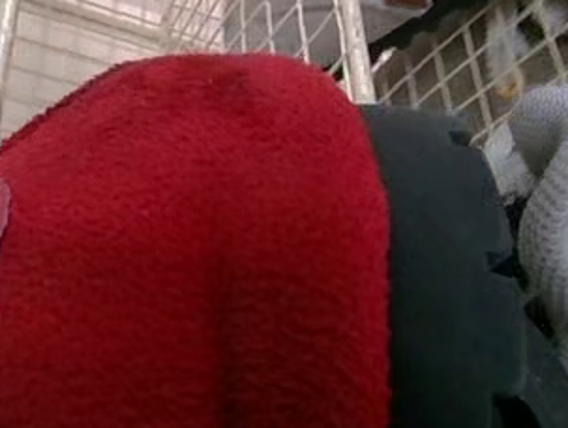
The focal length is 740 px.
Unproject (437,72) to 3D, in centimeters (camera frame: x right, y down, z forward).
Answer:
(4.5, -4.2, 22.4)

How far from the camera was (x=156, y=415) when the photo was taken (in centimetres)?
6.2

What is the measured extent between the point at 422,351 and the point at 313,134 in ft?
0.072

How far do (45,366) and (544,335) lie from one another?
55mm

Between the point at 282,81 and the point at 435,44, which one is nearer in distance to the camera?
the point at 282,81

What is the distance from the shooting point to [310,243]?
6.3cm

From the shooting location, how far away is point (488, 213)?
0.076m

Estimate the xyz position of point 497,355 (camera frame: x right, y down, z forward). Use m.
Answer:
(0.019, 0.013, 0.071)

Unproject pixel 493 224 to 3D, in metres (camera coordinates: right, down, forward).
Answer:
(0.020, 0.001, 0.075)

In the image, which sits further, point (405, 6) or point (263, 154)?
point (405, 6)

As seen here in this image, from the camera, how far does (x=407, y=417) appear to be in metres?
0.068

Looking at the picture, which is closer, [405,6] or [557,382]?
[557,382]

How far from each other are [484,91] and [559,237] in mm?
134

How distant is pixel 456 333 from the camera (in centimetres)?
7.0

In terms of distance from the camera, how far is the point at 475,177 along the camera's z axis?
7.8 cm

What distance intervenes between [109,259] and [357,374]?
0.023m

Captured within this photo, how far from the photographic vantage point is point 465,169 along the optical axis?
7.8 cm

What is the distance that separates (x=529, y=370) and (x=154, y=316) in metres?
0.043

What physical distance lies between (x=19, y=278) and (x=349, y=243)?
0.030 meters

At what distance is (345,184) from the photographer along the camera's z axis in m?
0.067

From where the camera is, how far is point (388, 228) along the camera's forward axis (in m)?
0.070
